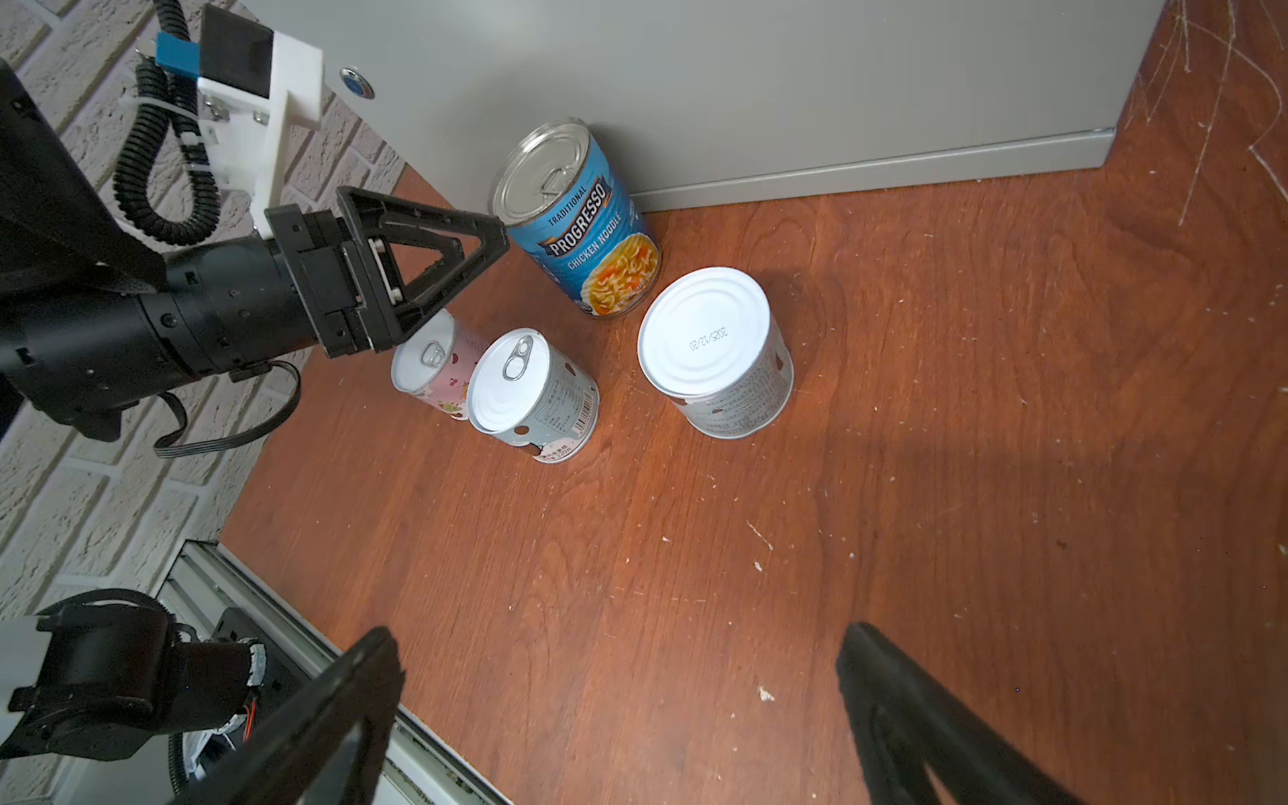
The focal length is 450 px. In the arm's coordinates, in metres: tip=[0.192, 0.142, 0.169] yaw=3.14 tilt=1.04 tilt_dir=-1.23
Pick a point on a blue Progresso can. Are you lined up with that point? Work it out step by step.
Blue Progresso can: at (585, 223)
Going straight down, the gripper lands at: (781, 645)
Error right in the image: about -0.067 m
Error up in the image: about 0.230 m
Image right, in the arm's axes = (cos(yaw), sin(yaw)) = (cos(3.14), sin(3.14)) = (-1.000, 0.002)
Image up, in the arm's axes = (-sin(yaw), cos(yaw)) = (-0.002, -1.000)
Move = error right * image right + error up * image up = -0.067 * (-1.000, 0.002) + 0.230 * (-0.002, -1.000) = (0.067, -0.230) m
Target = tip + move = (0.192, 0.142) + (0.067, -0.230) = (0.259, -0.088) m
Distance to move = sqrt(0.067^2 + (-0.230)^2) = 0.240 m
Lined up (within 0.02 m)? 0.240 >= 0.02, so no
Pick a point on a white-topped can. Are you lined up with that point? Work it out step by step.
White-topped can: at (712, 349)
Going straight down, the gripper lands at: (781, 645)
Error right in the image: about -0.001 m
Error up in the image: about 0.131 m
Image right, in the arm's axes = (cos(yaw), sin(yaw)) = (cos(3.14), sin(3.14)) = (-1.000, 0.002)
Image up, in the arm's axes = (-sin(yaw), cos(yaw)) = (-0.002, -1.000)
Move = error right * image right + error up * image up = -0.001 * (-1.000, 0.002) + 0.131 * (-0.002, -1.000) = (0.001, -0.131) m
Target = tip + move = (0.192, 0.142) + (0.001, -0.131) = (0.193, 0.011) m
Distance to move = sqrt(0.001^2 + (-0.131)^2) = 0.131 m
Lined up (within 0.02 m)? 0.131 >= 0.02, so no
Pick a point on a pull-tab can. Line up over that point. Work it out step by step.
Pull-tab can: at (530, 390)
Going straight down, the gripper lands at: (781, 645)
Error right in the image: about -0.123 m
Error up in the image: about 0.142 m
Image right, in the arm's axes = (cos(yaw), sin(yaw)) = (cos(3.14), sin(3.14)) = (-1.000, 0.002)
Image up, in the arm's axes = (-sin(yaw), cos(yaw)) = (-0.002, -1.000)
Move = error right * image right + error up * image up = -0.123 * (-1.000, 0.002) + 0.142 * (-0.002, -1.000) = (0.123, -0.142) m
Target = tip + move = (0.192, 0.142) + (0.123, -0.142) = (0.315, 0.000) m
Distance to move = sqrt(0.123^2 + (-0.142)^2) = 0.188 m
Lined up before moving (within 0.02 m)? 0.188 >= 0.02, so no
